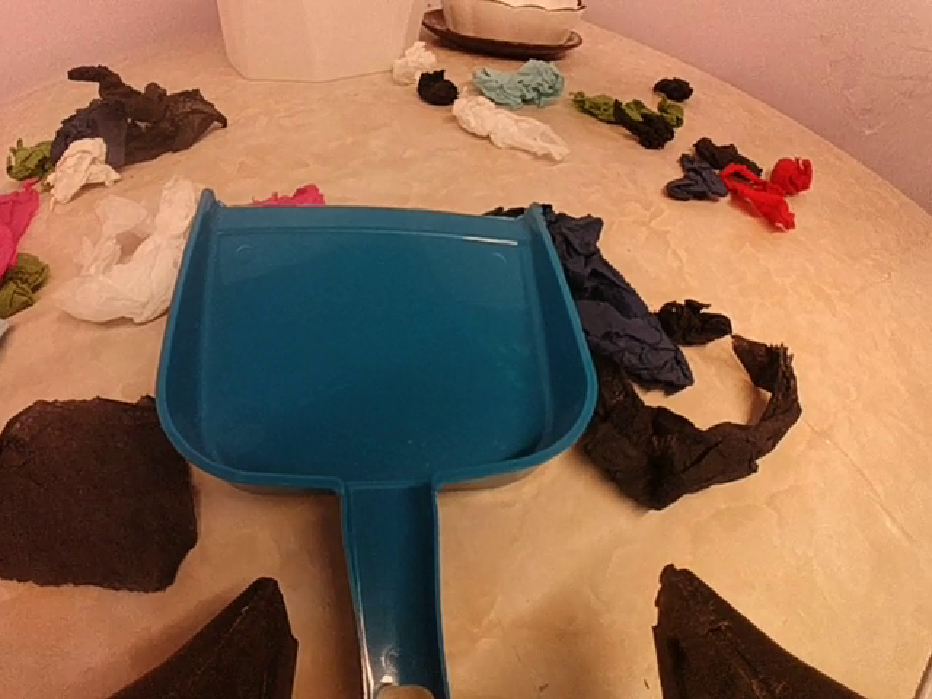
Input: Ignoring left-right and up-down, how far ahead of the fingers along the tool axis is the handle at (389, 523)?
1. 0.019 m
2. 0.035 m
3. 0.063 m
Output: 1.
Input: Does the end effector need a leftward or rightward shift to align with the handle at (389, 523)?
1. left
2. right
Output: 1.
